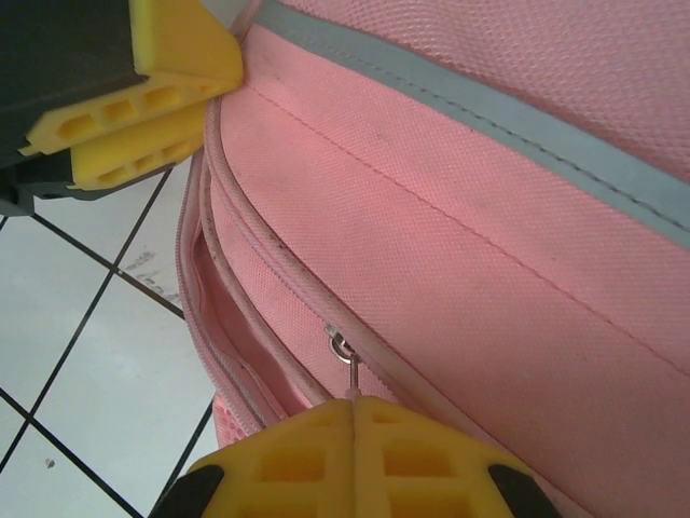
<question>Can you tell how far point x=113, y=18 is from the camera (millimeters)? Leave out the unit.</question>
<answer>102</answer>
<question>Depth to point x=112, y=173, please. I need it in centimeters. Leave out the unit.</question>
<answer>14.5</answer>
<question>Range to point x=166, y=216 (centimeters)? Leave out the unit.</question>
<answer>24.9</answer>
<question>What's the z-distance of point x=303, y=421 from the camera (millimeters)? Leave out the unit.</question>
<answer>79</answer>
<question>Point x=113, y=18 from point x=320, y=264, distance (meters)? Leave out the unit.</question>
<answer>0.079</answer>
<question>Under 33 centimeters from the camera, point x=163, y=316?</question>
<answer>Yes</answer>
